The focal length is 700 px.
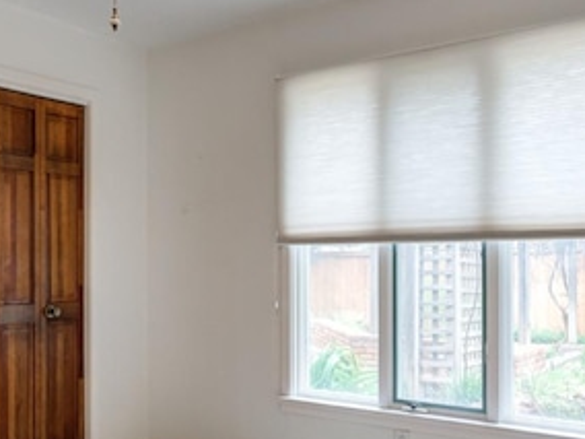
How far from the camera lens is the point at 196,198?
4331 mm

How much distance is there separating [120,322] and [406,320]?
1.79m

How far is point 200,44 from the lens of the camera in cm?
438

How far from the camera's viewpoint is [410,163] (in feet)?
11.7

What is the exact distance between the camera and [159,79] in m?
4.55

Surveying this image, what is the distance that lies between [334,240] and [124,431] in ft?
6.08

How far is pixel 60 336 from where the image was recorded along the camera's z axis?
3.94m

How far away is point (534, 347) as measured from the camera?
333 cm

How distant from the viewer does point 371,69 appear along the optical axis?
3706 mm

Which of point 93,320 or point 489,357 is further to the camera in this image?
point 93,320

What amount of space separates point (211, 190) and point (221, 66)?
74cm

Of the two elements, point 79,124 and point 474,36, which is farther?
point 79,124

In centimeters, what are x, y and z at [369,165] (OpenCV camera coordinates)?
(37, -26, 368)

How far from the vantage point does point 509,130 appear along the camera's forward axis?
11.0ft

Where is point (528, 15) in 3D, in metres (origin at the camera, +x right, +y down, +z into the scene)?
(1.01, -0.89, 3.39)

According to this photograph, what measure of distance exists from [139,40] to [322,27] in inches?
47.2

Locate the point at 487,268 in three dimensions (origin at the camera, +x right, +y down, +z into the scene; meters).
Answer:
(0.89, 0.24, 3.43)

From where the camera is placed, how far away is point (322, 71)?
385 centimetres

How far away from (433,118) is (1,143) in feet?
7.27

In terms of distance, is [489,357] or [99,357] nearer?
[489,357]

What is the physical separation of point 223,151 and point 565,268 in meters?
1.97
